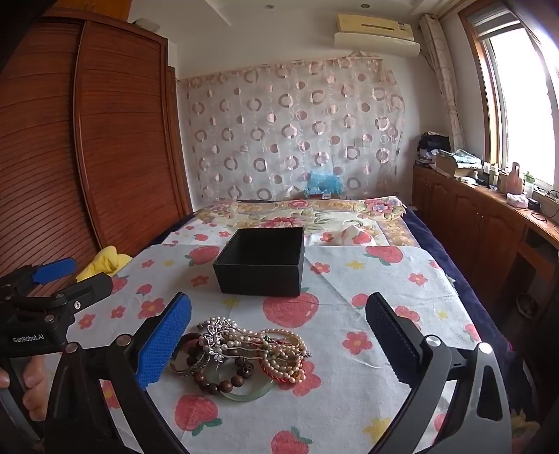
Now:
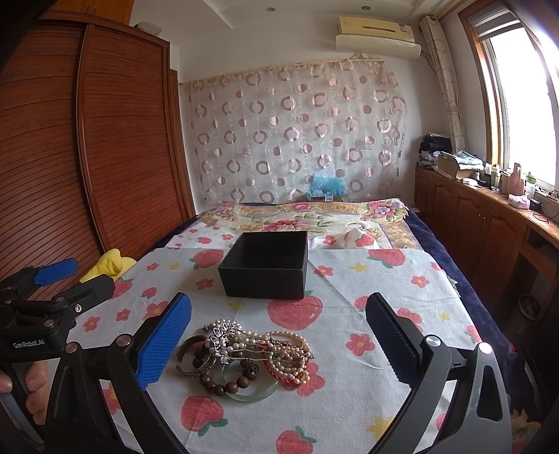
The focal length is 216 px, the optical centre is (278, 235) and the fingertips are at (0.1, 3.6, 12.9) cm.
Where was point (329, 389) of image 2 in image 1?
[325, 389]
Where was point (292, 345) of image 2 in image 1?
[288, 343]
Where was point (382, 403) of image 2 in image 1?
[379, 403]
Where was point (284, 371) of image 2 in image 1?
[280, 370]
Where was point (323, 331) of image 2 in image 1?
[319, 330]
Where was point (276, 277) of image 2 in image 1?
[271, 274]
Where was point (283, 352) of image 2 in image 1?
[279, 350]
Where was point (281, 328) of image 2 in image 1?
[276, 326]
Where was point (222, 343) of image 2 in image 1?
[216, 341]
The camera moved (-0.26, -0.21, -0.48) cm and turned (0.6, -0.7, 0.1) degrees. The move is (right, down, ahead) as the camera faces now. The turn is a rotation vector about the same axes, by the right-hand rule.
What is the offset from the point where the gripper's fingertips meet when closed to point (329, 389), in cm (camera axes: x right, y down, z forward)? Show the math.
Match in image 1: (325, 389)
Lens distortion: too large to triangulate
Estimated depth ≈ 17.8 cm
Right of the camera ≈ 5.3 cm
Down from the camera ≈ 16.1 cm
Offset = (right, down, depth) - fingertips = (5.3, 16.1, 17.8) - (0.1, 3.6, 12.9) = (5.2, 12.5, 4.9) cm
Between the fingers? no
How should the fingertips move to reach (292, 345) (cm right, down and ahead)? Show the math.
Match in image 1: (288, 343)
Lens distortion: small
Without the rotation = (288, 343) rotated by (-0.6, 0.7, -0.1) degrees = (291, 346)
Shift in x = 291 - 292 = -1 px, too small to triangulate
Estimated depth ≈ 23.6 cm
Right of the camera ≈ 1.7 cm
Down from the camera ≈ 13.3 cm
Offset = (right, down, depth) - fingertips = (1.7, 13.3, 23.6) - (0.1, 3.6, 12.9) = (1.6, 9.7, 10.7) cm
Between the fingers? no
